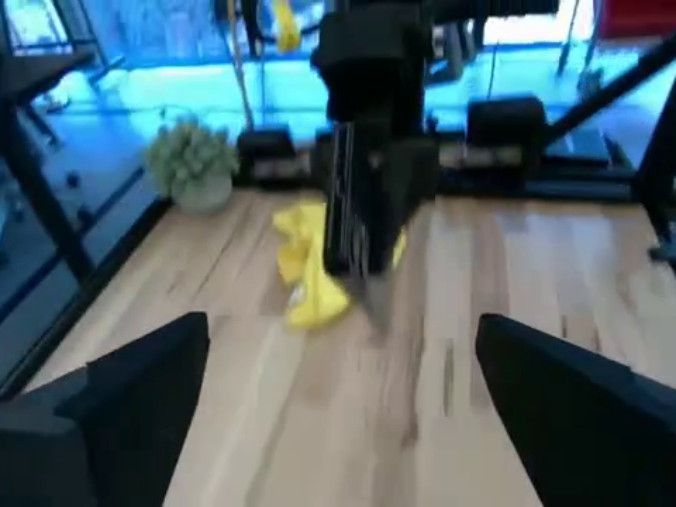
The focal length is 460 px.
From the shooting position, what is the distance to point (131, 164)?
288.7 cm

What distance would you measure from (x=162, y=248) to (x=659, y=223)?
73.6 cm

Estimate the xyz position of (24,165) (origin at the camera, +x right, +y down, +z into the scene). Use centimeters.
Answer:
(-102.7, -28.9, 141.4)

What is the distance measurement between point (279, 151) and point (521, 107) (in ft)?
1.32

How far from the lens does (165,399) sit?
0.08 metres

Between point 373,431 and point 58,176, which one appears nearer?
point 373,431

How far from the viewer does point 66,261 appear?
165.3 centimetres

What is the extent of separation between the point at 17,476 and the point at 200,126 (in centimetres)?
73.0

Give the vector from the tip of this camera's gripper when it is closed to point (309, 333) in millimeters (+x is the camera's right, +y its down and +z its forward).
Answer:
(-39, 80, 463)

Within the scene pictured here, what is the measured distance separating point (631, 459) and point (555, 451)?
1.8 cm

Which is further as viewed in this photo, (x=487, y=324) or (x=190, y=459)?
(x=190, y=459)

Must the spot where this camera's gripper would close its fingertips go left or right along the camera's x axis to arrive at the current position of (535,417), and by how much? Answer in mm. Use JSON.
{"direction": "right", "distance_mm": 34}

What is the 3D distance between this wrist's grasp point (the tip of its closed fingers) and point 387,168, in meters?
0.17

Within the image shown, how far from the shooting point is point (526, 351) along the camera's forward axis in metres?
0.09

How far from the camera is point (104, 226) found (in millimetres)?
2325

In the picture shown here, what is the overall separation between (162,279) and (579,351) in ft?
2.12

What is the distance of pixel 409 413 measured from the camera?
481 mm

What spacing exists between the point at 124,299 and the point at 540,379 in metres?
0.64

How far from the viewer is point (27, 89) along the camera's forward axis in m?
1.35

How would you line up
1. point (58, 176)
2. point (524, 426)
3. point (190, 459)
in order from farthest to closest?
point (58, 176) > point (190, 459) > point (524, 426)

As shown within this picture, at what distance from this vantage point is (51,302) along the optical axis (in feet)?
6.30

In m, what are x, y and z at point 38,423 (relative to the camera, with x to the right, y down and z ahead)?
(-0.040, 0.023, 0.058)

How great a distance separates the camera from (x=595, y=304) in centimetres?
56.4

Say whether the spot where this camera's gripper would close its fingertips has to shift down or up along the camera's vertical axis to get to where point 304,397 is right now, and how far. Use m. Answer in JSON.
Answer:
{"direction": "down", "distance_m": 0.140}

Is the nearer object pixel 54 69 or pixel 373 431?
pixel 373 431

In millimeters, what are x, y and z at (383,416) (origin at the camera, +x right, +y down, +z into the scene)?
(47, 171, 481)

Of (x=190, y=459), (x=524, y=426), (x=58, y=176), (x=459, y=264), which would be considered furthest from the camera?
(x=58, y=176)
